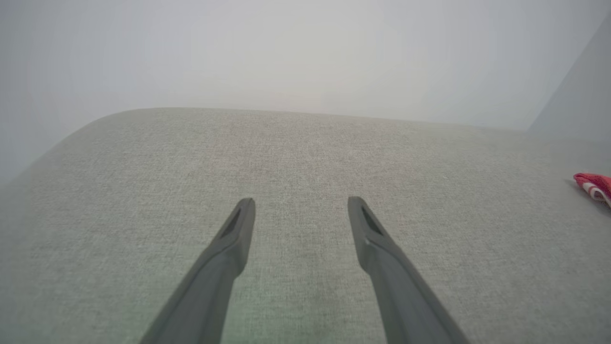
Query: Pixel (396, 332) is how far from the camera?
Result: Pixel (396, 332) sits about 5.9 cm away.
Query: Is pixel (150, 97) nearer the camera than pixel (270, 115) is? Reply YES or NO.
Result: NO
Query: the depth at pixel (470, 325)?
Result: Somewhere near 13.5 cm.
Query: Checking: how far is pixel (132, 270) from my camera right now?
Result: Around 14.8 cm.
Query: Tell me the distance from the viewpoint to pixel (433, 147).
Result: Depth: 29.3 cm.
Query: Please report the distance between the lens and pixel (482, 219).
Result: I'd say 19.8 cm.
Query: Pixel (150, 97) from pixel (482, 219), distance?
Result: Around 64.3 cm.
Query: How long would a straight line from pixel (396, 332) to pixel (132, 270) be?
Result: roughly 16.5 cm
